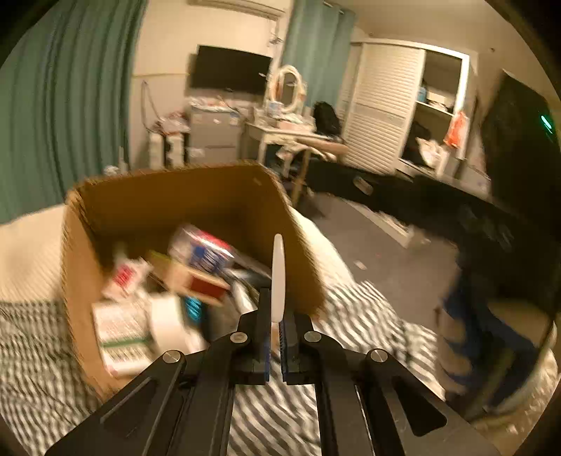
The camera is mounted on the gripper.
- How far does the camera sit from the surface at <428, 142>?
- Approximately 155.7 cm
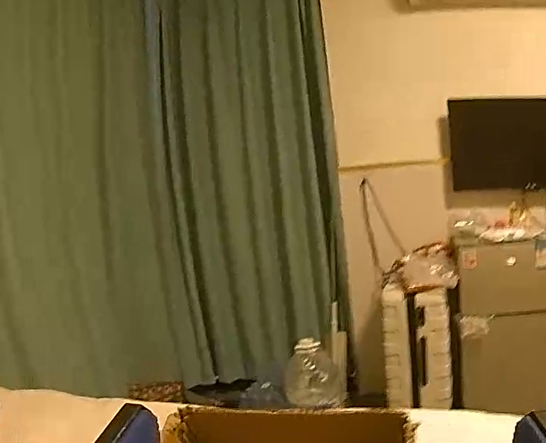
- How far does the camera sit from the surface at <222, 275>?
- Approximately 254.2 cm
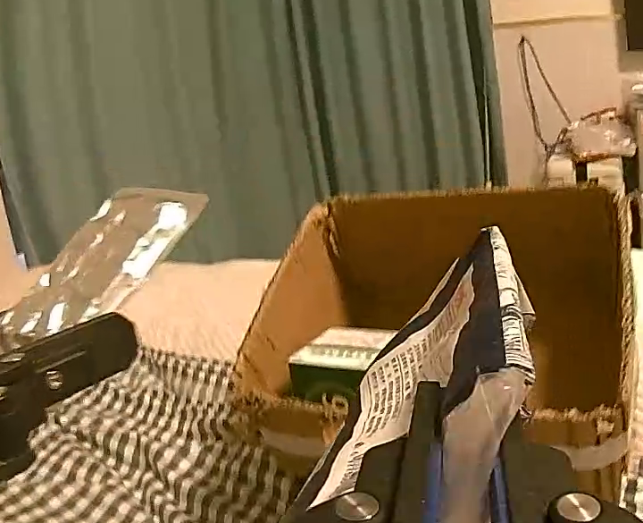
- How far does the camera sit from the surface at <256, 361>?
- Approximately 40.1 cm
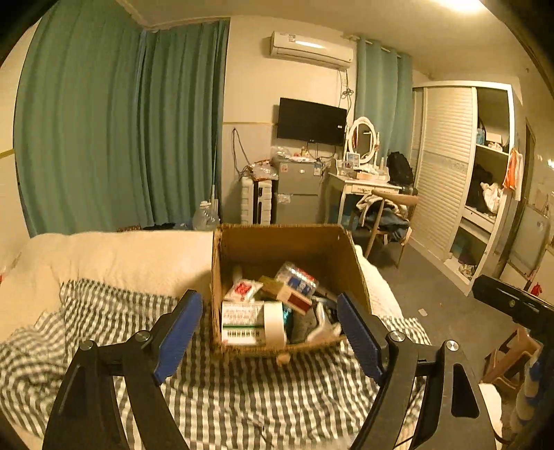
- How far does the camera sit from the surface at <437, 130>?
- Approximately 153.4 cm
